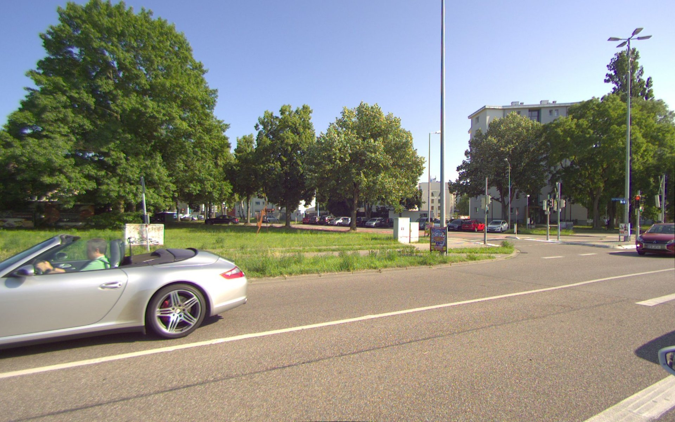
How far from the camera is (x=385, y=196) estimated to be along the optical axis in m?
28.0

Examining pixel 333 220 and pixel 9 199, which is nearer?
pixel 9 199

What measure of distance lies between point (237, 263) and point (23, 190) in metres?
35.5

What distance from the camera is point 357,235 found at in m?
22.8

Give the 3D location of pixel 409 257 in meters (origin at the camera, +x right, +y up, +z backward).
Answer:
(2.36, -1.43, -11.81)

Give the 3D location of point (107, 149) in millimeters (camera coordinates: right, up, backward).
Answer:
(-22311, 5889, -33216)

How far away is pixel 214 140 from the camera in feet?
128

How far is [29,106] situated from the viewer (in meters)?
27.3

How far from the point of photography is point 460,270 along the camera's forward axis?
397 inches

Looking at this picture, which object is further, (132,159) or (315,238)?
(132,159)

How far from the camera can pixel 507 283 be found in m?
8.16

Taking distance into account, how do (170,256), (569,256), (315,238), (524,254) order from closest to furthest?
(170,256) < (569,256) < (524,254) < (315,238)

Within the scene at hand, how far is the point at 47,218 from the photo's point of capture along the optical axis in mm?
37239

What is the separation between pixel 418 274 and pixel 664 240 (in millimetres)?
13771

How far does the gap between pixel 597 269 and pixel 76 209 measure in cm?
4769

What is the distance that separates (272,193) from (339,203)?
40.1m

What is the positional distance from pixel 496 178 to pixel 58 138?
182 feet

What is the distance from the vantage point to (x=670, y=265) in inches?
443

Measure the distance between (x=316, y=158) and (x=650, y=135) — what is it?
138 feet

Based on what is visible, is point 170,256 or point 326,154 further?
point 326,154

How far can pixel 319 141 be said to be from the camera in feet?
93.6

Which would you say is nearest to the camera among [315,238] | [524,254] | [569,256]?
[569,256]

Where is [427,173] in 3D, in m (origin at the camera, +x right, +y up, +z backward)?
(7.23, 3.21, -28.62)
